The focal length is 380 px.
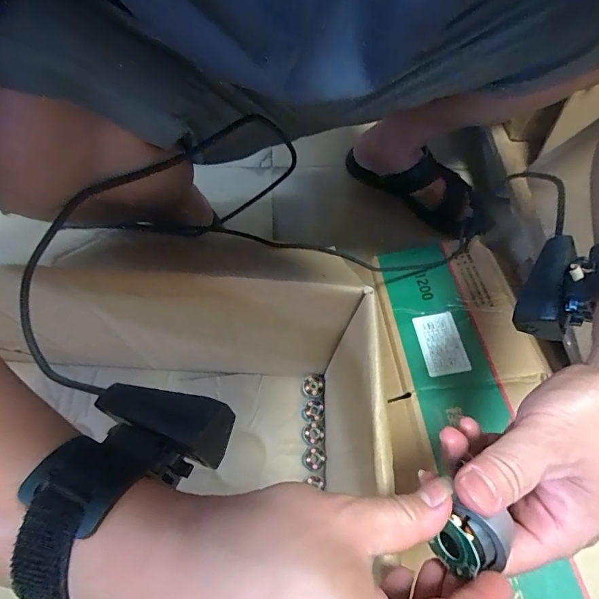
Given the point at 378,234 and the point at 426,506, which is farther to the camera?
the point at 378,234

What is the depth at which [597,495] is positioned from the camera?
177 millimetres

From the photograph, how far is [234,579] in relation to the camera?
139 millimetres

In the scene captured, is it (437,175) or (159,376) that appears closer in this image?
(159,376)

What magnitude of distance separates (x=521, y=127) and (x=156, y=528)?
75.3 centimetres

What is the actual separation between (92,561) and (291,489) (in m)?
0.081

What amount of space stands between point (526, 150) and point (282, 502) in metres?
0.706

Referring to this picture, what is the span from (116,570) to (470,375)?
0.417 meters

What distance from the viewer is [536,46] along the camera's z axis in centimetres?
34.4

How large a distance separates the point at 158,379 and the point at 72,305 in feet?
0.687

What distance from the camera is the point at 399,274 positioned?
0.554 metres

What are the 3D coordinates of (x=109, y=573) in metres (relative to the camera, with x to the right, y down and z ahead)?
(-0.069, 0.100, 0.140)

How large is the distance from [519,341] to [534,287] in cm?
23.1

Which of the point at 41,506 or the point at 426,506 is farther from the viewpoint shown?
the point at 426,506

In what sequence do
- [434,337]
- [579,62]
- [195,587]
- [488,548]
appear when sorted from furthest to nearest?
[434,337]
[579,62]
[488,548]
[195,587]

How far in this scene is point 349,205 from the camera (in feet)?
2.349

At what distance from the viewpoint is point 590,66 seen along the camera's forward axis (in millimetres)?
337

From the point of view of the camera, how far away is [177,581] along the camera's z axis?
0.140 meters

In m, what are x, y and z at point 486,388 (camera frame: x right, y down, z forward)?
(0.218, 0.103, 0.446)

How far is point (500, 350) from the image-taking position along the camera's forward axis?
470mm

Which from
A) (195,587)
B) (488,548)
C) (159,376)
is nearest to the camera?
(195,587)

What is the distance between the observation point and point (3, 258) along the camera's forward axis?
288 millimetres

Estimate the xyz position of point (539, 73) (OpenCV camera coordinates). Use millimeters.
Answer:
(229, -216, 366)
